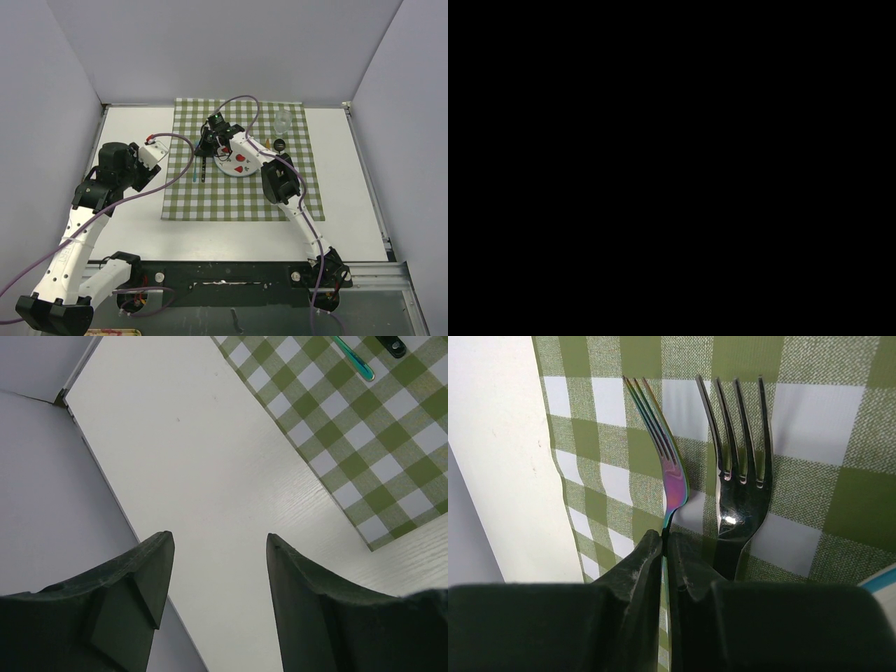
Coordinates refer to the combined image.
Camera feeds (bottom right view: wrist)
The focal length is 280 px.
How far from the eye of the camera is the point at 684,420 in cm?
11.8

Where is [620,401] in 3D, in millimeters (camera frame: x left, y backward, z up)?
(25, -139, 51)

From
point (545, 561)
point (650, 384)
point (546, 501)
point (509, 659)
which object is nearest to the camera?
point (509, 659)

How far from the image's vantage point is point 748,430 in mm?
100

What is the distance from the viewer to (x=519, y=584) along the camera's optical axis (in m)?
0.033

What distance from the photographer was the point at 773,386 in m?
0.090

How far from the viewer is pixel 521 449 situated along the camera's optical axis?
0.242 metres

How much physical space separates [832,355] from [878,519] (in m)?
0.051

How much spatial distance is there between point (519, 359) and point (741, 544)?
189mm

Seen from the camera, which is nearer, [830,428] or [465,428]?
[830,428]

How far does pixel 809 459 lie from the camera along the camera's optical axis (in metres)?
0.091

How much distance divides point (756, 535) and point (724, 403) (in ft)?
0.182

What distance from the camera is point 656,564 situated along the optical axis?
9.7 cm

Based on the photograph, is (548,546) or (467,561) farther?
(467,561)

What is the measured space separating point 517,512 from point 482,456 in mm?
82

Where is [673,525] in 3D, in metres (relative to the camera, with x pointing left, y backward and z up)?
(-0.002, -0.149, -0.013)

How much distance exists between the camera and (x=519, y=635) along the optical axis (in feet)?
0.095
